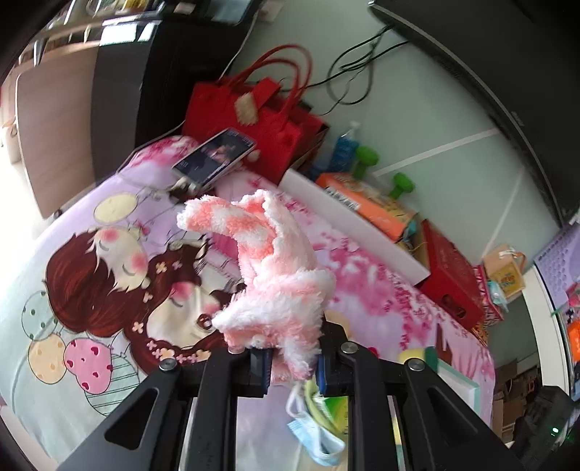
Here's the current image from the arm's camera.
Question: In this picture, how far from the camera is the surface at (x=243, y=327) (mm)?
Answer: around 74 millimetres

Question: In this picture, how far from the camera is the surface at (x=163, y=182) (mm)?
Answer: around 289 millimetres

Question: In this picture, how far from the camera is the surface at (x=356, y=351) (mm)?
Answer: around 75 millimetres

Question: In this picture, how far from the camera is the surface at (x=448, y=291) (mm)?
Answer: around 496 millimetres

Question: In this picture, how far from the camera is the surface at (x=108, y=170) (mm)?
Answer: around 477 millimetres

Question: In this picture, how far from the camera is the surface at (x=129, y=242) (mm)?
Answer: around 215 millimetres

